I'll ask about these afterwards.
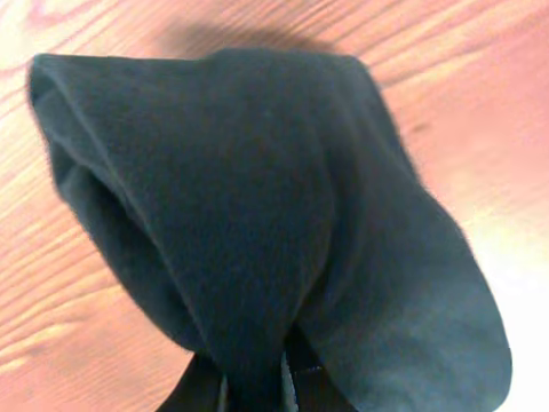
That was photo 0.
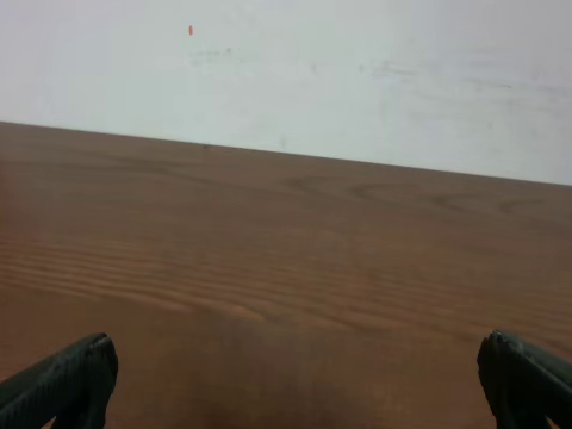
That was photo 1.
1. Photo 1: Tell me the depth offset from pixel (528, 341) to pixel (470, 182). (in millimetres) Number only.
259
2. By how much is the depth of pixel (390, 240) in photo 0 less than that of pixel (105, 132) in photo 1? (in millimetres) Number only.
412
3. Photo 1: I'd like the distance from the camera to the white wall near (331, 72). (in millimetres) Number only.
543
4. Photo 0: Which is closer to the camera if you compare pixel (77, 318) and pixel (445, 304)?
pixel (445, 304)
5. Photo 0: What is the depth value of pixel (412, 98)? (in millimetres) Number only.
236
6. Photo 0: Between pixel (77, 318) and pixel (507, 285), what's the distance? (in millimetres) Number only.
303
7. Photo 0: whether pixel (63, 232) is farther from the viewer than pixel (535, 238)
Yes.
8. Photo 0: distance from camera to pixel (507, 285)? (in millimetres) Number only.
218
